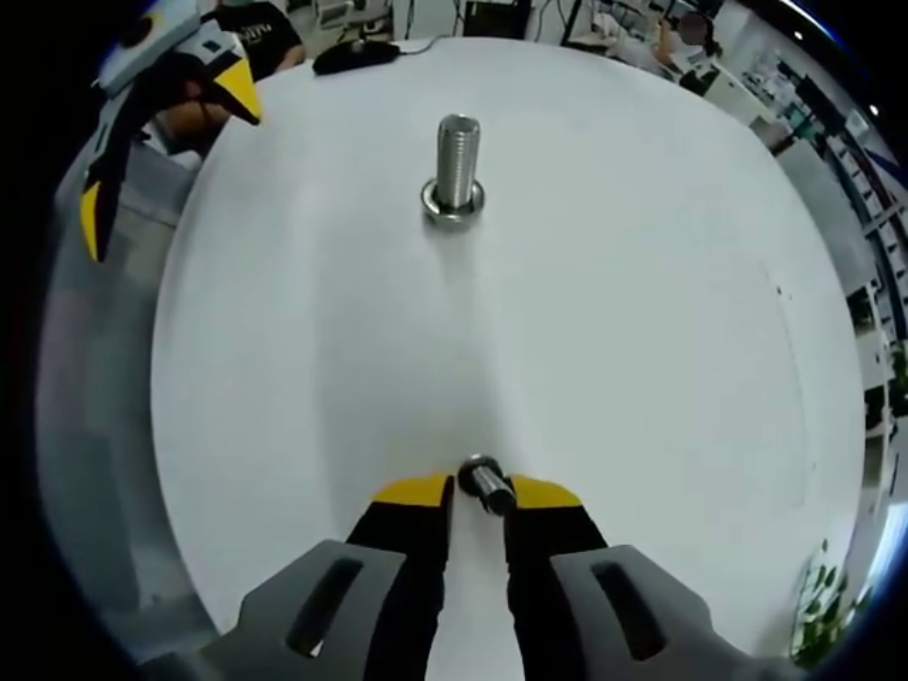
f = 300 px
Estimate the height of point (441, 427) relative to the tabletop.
0.0 cm
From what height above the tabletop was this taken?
14.4 cm
